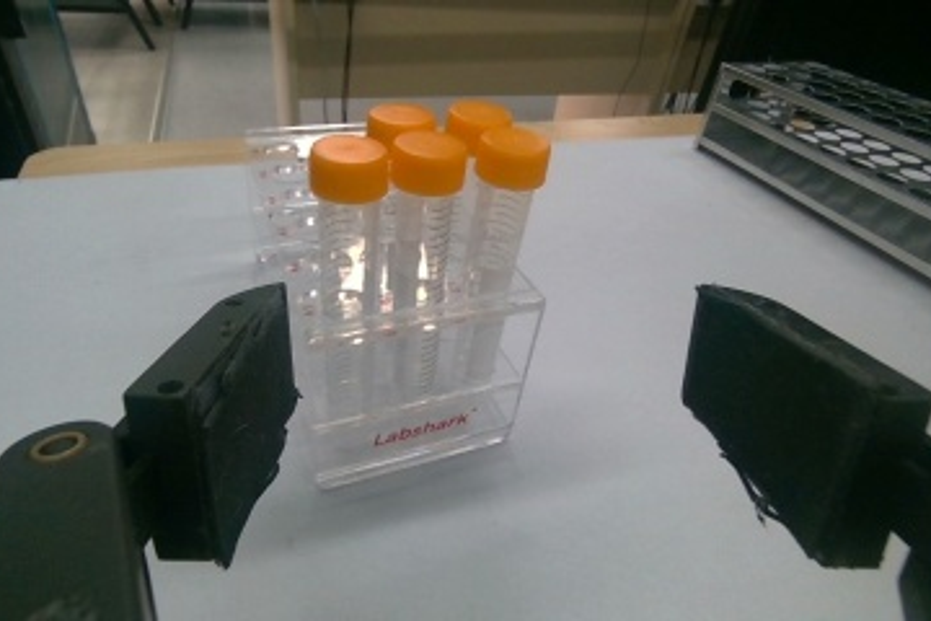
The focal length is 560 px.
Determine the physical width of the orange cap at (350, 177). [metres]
0.019 m.

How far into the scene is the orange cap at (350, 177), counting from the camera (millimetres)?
141 mm.

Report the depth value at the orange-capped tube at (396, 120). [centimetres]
16.3 cm.

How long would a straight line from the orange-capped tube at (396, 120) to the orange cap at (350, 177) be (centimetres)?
3.3 cm.

